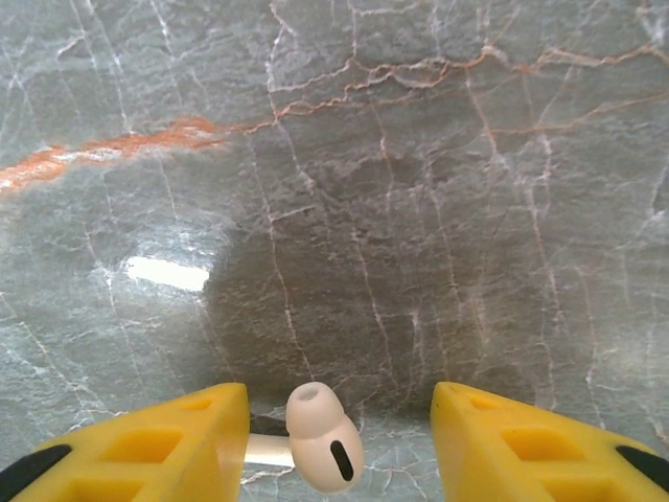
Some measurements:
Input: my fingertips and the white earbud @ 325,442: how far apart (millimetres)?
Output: 11
